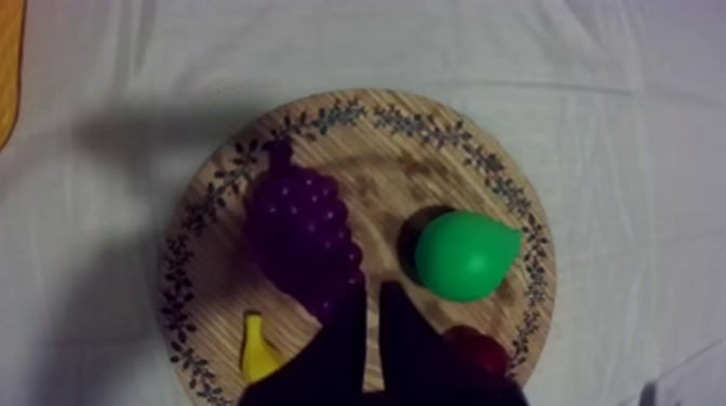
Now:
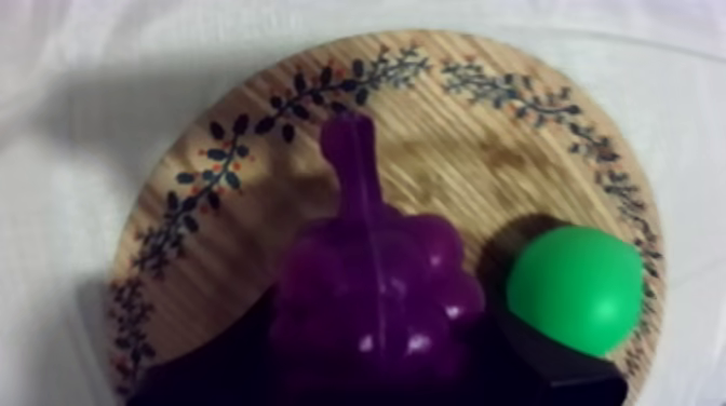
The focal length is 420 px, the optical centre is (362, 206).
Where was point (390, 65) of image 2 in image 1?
[341, 111]
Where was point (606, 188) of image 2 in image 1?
[494, 189]
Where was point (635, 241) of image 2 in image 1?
[523, 228]
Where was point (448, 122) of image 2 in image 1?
[377, 145]
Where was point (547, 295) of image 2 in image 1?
[434, 249]
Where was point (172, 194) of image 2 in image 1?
[210, 184]
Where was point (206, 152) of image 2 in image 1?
[232, 160]
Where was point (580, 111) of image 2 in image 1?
[471, 137]
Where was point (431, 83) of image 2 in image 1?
[366, 122]
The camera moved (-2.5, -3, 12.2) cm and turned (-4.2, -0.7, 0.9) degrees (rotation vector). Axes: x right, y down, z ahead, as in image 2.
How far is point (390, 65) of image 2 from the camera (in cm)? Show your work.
Same point in image 1: (341, 111)
Lens distortion: small
Without the rotation = (341, 111) rotated by (4.2, 0.7, -0.9) degrees = (344, 78)
Disparity in x = 344 − 390 = -46 px
Pixels from centre = 344 − 362 = -18 px
Depth = (focal length × move right − pixels from centre × move ahead) / disparity = (420 × (-2.5) − (-18) × 12.2) / (-46) = (-1050 − (-219.6)) / (-46) = -830.4 / (-46) = 18.1 cm
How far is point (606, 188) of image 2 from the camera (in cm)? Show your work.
Same point in image 1: (494, 189)
Lens distortion: too large to triangulate
Estimated depth ≈ 20.7 cm
